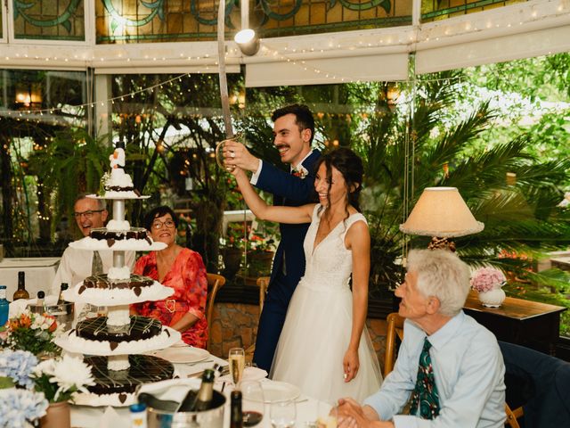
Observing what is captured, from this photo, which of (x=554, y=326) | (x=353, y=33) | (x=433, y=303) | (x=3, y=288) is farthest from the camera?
(x=353, y=33)

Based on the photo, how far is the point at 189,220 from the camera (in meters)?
5.49

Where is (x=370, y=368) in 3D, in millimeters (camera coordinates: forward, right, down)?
(3014, 384, 698)

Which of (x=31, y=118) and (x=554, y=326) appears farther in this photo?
(x=31, y=118)

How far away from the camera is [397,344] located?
444 cm

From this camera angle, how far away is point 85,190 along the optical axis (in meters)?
4.96

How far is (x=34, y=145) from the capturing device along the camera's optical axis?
5.42 metres

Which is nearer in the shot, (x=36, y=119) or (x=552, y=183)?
(x=552, y=183)

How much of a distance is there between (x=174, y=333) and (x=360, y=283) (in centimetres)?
92

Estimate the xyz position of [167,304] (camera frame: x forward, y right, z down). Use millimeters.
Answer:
(3537, -621, 479)

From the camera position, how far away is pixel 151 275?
3.70 m

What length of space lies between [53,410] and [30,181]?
13.3 feet

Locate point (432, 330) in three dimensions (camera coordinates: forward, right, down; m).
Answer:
(2.09, 0.46, 0.36)

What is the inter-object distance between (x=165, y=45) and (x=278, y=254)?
8.89 ft

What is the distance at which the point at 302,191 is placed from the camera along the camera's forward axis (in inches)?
120

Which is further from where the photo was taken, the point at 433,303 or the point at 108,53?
the point at 108,53

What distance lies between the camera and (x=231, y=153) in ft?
8.92

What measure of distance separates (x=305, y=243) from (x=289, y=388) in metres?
1.01

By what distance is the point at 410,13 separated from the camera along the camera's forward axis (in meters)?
4.59

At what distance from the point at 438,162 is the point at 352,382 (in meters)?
2.13

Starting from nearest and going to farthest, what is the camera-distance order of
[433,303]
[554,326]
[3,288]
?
[433,303] < [3,288] < [554,326]

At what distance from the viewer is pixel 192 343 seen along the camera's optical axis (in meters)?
3.49

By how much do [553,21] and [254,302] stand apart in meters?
2.97
